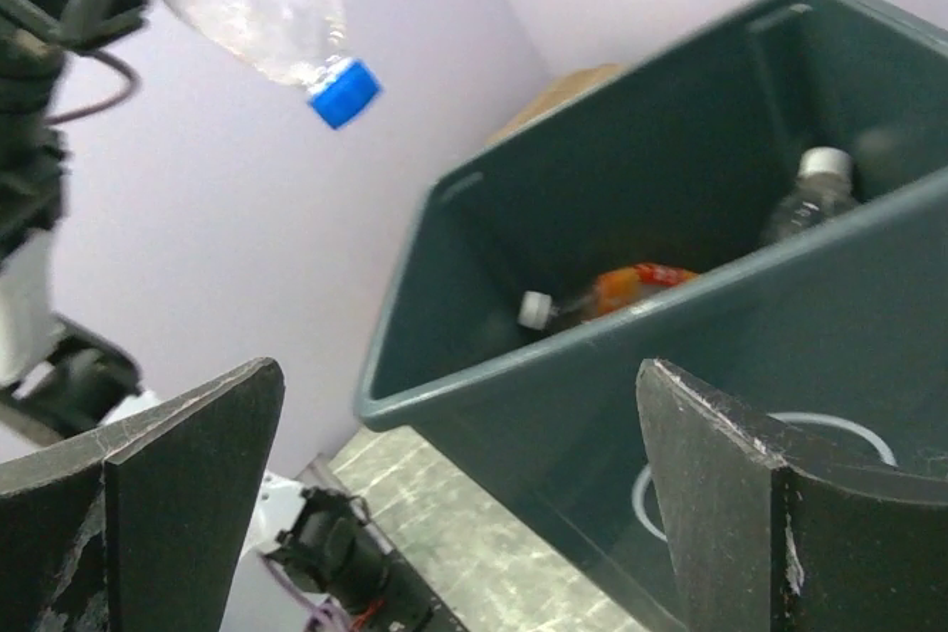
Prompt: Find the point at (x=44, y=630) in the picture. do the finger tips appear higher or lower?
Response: The finger tips are higher in the picture.

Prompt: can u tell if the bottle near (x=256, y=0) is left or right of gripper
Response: Left, as far as I can tell.

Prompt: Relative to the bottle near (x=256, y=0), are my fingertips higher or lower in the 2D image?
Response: The fingertips are lower in the 2D image.

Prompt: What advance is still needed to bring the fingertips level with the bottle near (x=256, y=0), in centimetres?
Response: 16 centimetres forward.

